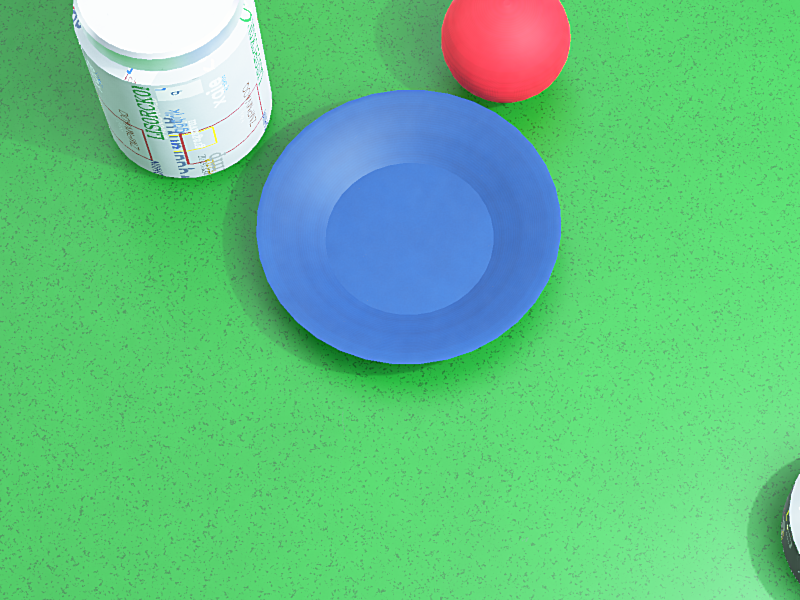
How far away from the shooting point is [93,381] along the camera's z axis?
0.947 meters

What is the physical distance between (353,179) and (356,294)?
65mm

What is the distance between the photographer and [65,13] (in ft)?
3.394

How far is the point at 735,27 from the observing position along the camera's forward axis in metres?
1.017

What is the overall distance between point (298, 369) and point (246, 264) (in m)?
0.064

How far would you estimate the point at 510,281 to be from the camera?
3.109ft

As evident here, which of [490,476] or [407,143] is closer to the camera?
[490,476]

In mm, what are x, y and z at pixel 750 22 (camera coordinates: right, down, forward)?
(188, -149, 1018)

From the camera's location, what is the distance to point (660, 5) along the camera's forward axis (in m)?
1.024

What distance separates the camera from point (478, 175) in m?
0.978

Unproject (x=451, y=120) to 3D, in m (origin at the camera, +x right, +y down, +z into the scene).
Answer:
(0.027, -0.093, 0.981)

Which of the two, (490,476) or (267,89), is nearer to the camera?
(490,476)

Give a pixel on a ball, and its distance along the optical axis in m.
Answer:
(505, 46), 0.948 m

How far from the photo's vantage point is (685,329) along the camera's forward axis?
37.31 inches

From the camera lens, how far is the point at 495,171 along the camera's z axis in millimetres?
975

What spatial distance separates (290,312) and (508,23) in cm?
18.0

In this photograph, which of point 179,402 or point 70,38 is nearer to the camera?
point 179,402

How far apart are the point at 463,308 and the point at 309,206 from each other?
97mm
